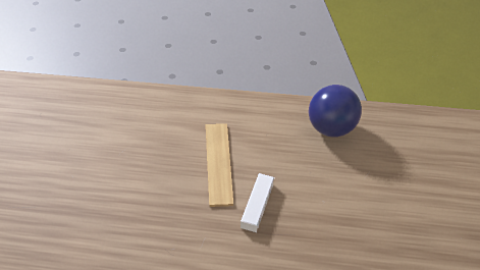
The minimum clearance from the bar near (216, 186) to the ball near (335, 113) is 3 inches.
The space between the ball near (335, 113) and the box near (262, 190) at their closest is 3 inches.
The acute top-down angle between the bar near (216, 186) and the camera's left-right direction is 86°.
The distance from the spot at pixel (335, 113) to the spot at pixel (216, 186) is 5 inches.
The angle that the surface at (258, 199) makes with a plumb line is 90°.
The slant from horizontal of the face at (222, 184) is 0°.
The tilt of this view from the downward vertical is 42°.
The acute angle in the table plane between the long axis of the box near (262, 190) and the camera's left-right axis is 73°.
